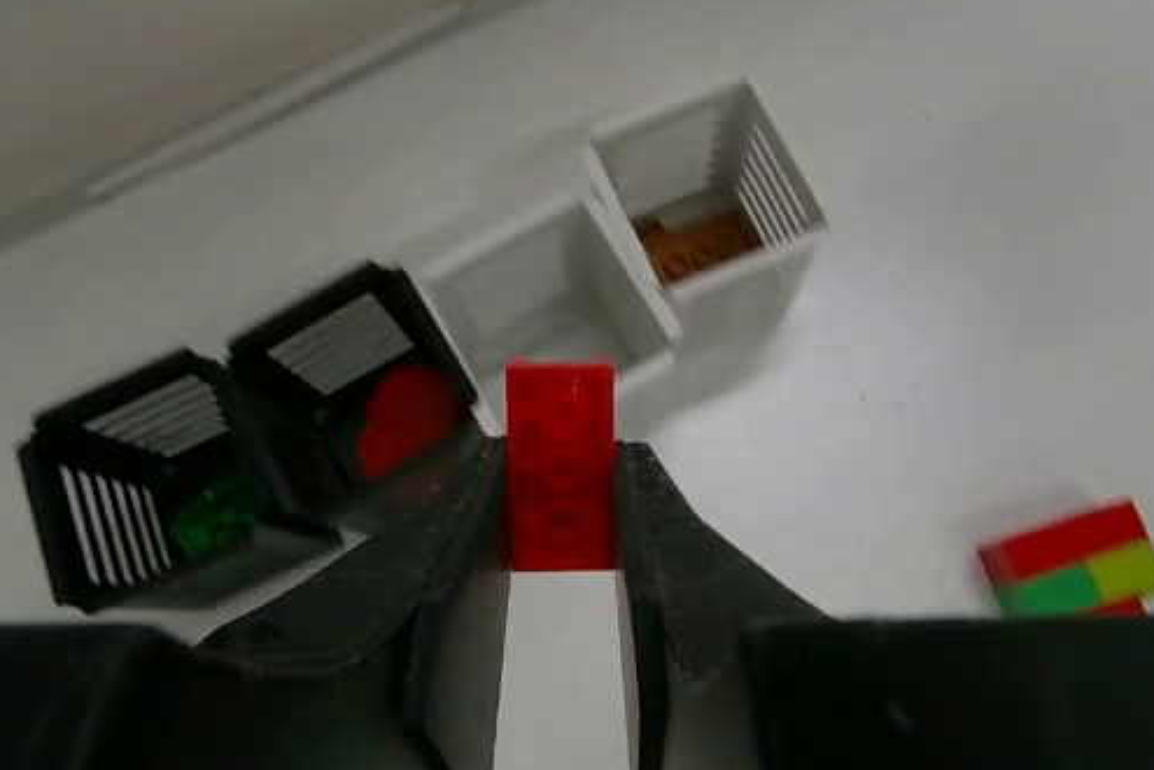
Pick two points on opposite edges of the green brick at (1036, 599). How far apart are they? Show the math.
Actual size ≈ 4.0 cm
Edges: (1003, 610), (1094, 582)
Apparent size = √((1094 - 1003)² + (610 - 582)²) = 95 px
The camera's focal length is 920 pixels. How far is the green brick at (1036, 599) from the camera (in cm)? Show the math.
Depth = focal length · actual size / apparent size = 920 · 4.0 / 95 = 38.7 cm
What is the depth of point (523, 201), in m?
0.495
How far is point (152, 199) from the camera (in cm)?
50.4
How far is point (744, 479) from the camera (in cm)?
44.8
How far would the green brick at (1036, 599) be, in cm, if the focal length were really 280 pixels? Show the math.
Depth = focal length · actual size / apparent size = 280 · 4.0 / 95 = 11.8 cm
